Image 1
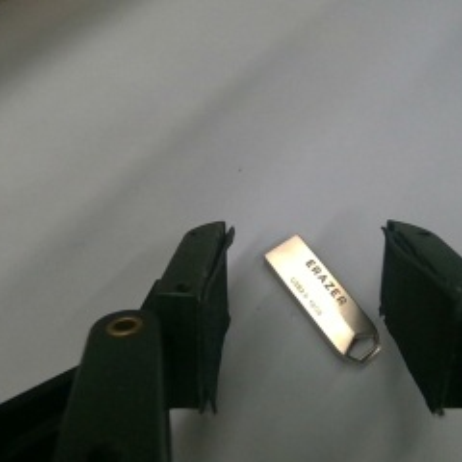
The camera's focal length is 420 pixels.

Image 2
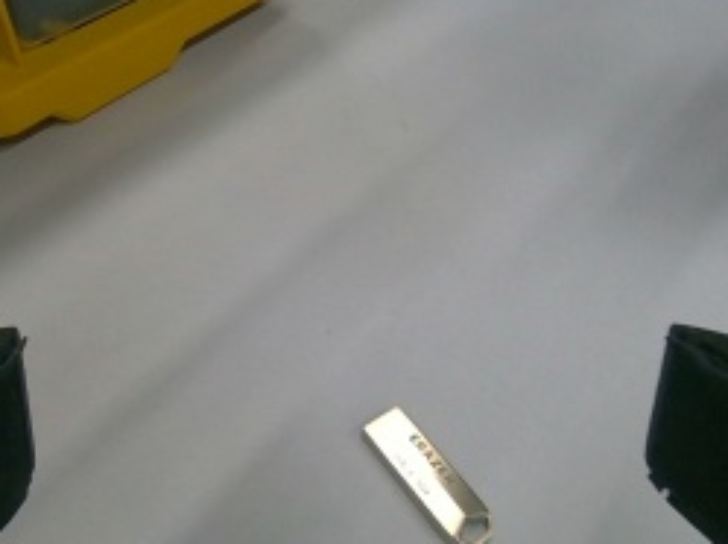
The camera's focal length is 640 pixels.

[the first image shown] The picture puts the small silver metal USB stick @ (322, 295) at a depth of 11.3 centimetres.
